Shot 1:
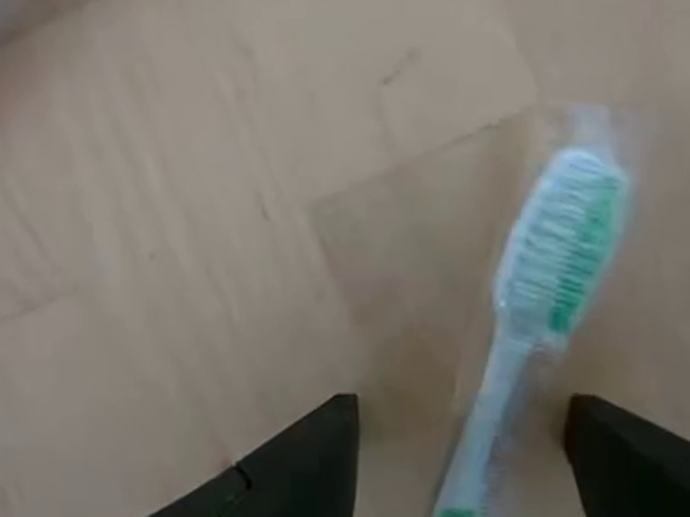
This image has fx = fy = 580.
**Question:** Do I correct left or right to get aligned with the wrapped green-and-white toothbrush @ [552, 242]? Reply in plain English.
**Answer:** Aligning the TCP with the wrapped green-and-white toothbrush @ [552, 242] requires a shift to the right.

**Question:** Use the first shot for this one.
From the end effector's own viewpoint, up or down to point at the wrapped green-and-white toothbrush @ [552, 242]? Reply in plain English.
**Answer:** In the gripper's camera frame, the direction toward the wrapped green-and-white toothbrush @ [552, 242] is up.

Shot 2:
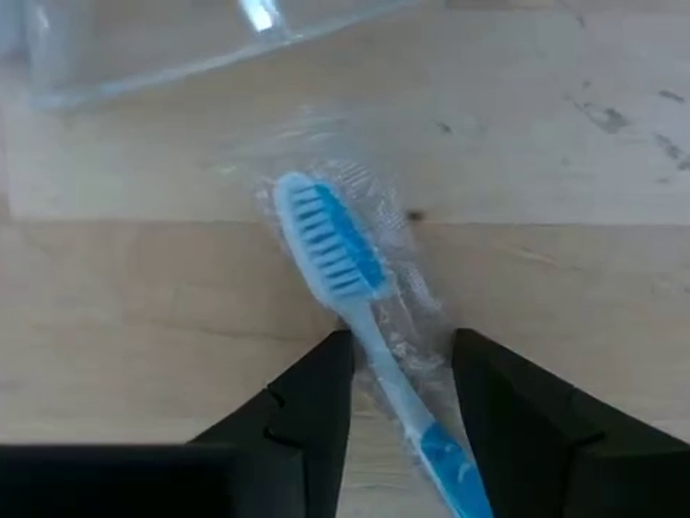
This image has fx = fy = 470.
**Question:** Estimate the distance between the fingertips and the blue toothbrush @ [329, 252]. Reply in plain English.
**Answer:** The distance separating the blue toothbrush @ [329, 252] from the fingertips is 3.1cm.

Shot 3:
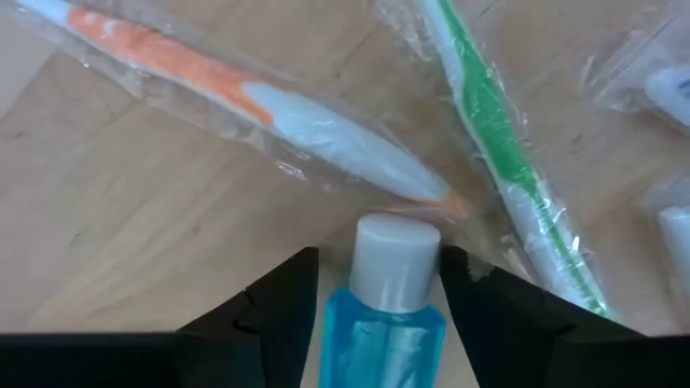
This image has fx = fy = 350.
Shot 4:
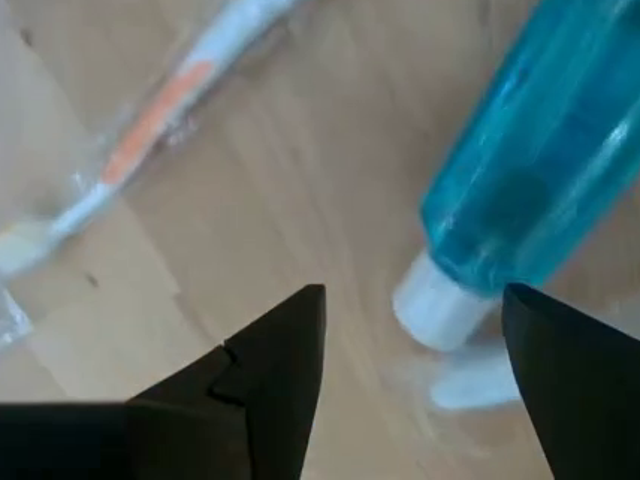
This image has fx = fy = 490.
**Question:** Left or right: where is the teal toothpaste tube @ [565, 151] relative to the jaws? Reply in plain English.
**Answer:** Relative to the gripper, the teal toothpaste tube @ [565, 151] is on the right.

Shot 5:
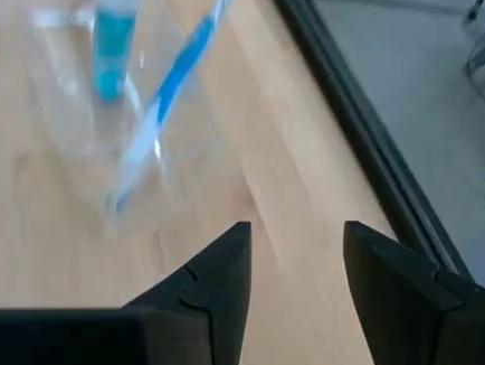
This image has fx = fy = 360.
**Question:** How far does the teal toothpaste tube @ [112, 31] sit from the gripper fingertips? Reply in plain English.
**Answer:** Distance from the claw tips to the teal toothpaste tube @ [112, 31] is estimated at 16.2cm.

